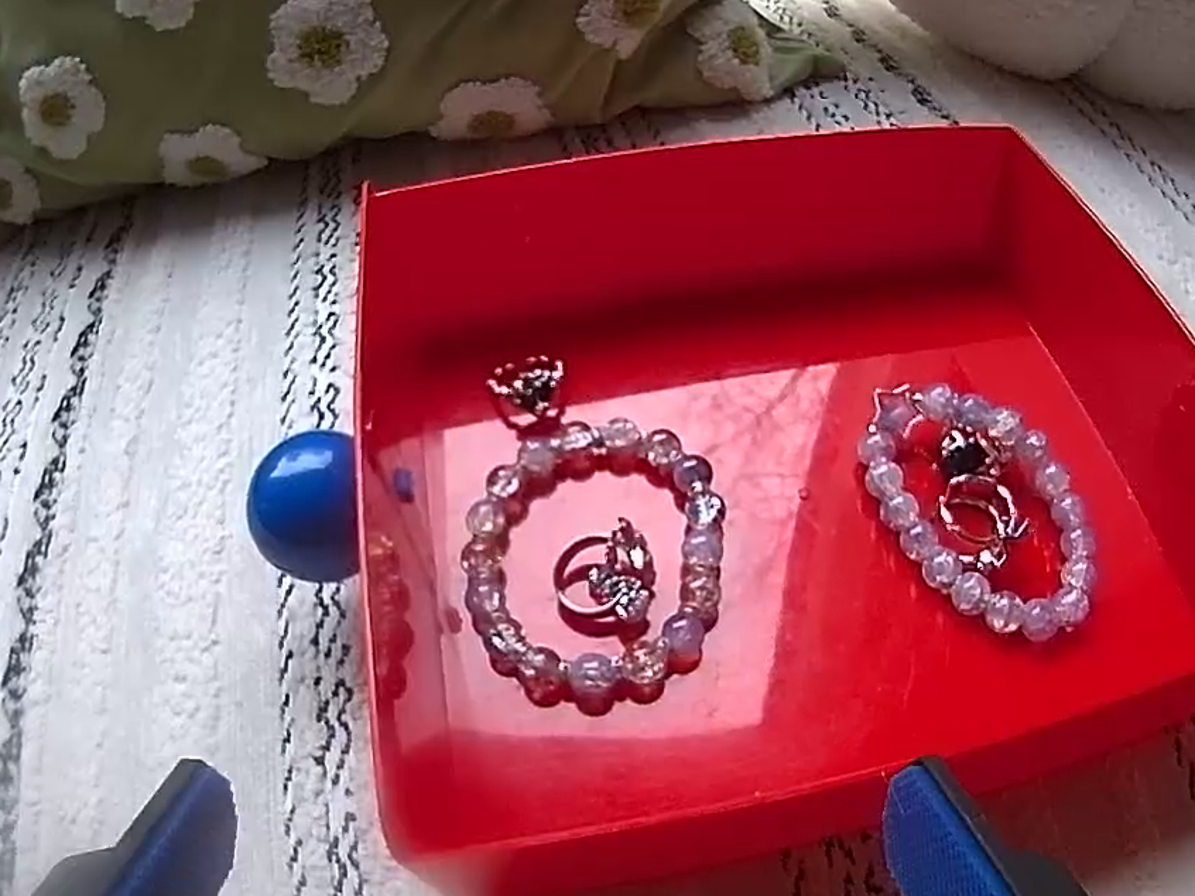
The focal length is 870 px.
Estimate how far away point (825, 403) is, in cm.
23.6
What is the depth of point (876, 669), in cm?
19.1
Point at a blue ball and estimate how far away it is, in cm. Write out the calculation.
Position in the image: (304, 486)
Endpoints: (299, 433), (304, 579)
Size in pixels = sqrt((304 - 299)^2 + (579 - 433)^2) = 146 px
Physical size ≈ 3.2 cm
Depth = focal length * physical size / size in pixels = 870 * 3.2 / 146 = 19.1 cm
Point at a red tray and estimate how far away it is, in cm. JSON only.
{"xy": [735, 294], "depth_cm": 26.0}
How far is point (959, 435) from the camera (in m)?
0.210
